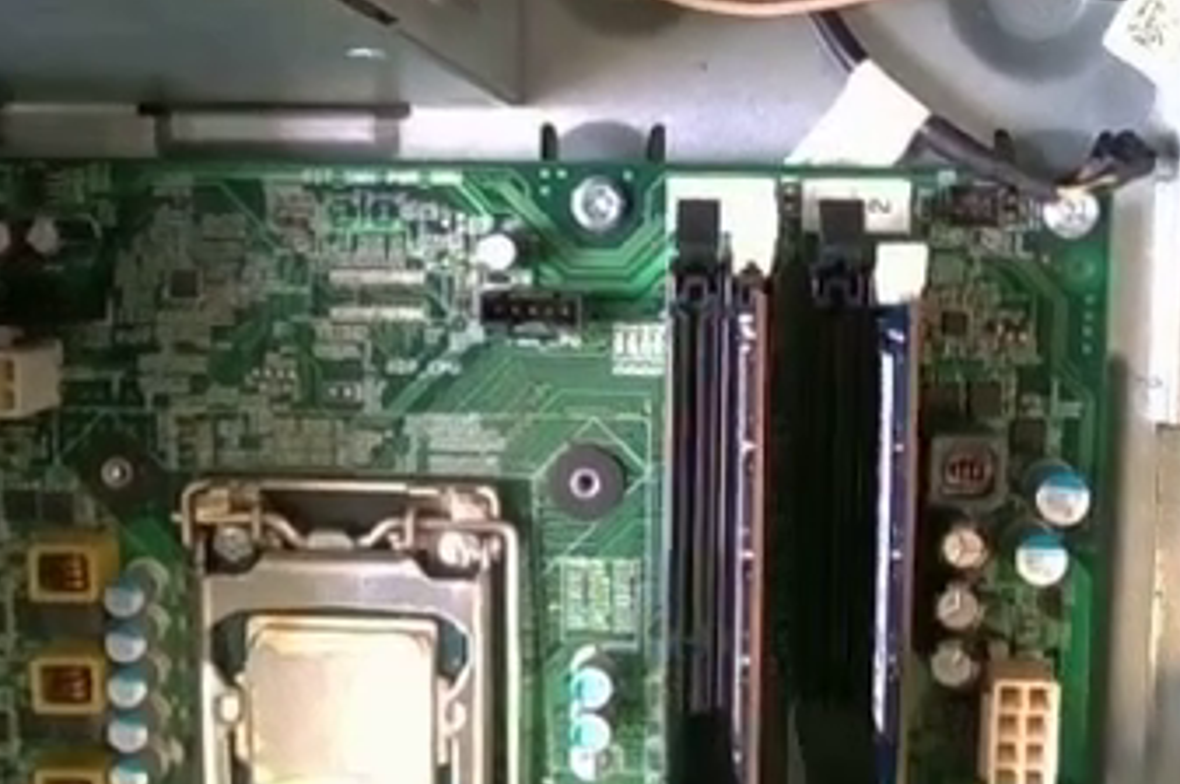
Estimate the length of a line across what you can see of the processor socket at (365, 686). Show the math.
Real size ≈ 4.5 cm
Endpoints: (201, 686), (484, 686)
Size in pixels = 484 − 201 = 283 px
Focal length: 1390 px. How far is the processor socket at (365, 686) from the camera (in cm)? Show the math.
Depth = focal length × real size / size in pixels = 1390 × 4.5 / 283 = 22.1 cm
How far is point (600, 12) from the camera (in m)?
0.220
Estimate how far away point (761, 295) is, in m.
0.199
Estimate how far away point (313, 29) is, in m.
0.130
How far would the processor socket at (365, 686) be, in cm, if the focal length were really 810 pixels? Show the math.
Depth = focal length × real size / size in pixels = 810 × 4.5 / 283 = 12.9 cm
